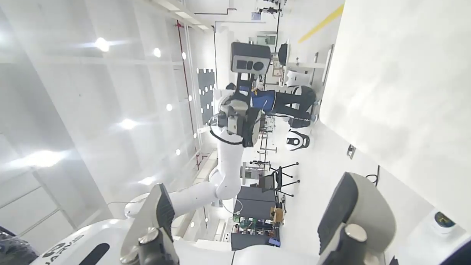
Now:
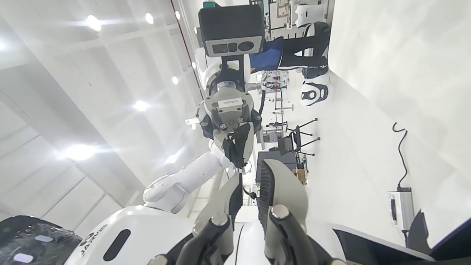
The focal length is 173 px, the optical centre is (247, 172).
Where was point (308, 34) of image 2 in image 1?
[296, 93]
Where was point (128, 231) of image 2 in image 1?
[106, 246]
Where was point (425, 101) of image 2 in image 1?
[408, 151]
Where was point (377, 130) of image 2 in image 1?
hidden
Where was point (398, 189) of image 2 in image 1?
hidden
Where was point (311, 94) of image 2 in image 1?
[295, 141]
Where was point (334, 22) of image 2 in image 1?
[327, 87]
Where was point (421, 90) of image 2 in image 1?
[404, 143]
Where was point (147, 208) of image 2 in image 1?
[130, 223]
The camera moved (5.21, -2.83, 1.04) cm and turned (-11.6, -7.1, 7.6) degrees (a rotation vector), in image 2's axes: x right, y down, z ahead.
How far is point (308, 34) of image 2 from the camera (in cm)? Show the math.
Match in image 1: (296, 93)
Lens distortion: small
Without the rotation = (296, 93) rotated by (11.6, 7.1, -7.6) degrees = (313, 32)
Disparity in x = 313 - 308 = 5 px, too small to triangulate
Estimated depth ~ 261.3 cm
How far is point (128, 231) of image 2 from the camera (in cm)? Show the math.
Match in image 1: (106, 246)
Lens distortion: small
Without the rotation = (106, 246) rotated by (11.6, 7.1, -7.6) degrees = (153, 217)
Disparity in x = 153 - 128 = 25 px
Pixels from centre = 153 - 247 = -94 px
Depth = (focal length * move right - pixels from centre * move ahead) / disparity = (173 * 5.21 - (-94) * 1.04) / 25 = (901.33 - (-97.76)) / 25 = 999.09 / 25 = 40.0 cm
